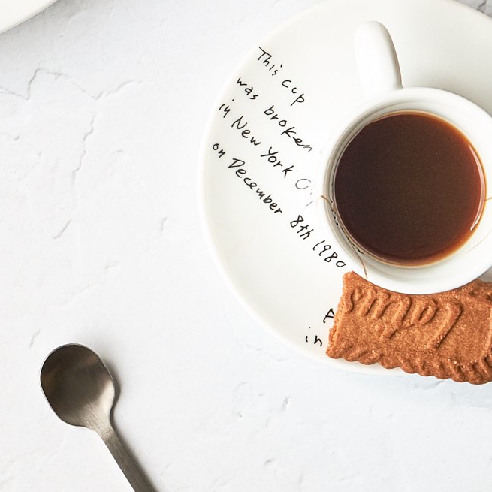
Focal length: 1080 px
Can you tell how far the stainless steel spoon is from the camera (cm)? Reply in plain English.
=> Estimated at 39.0 cm.
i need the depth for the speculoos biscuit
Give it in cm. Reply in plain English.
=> 35.7 cm or so.
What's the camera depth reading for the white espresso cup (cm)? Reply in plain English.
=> Estimated at 33.9 cm.
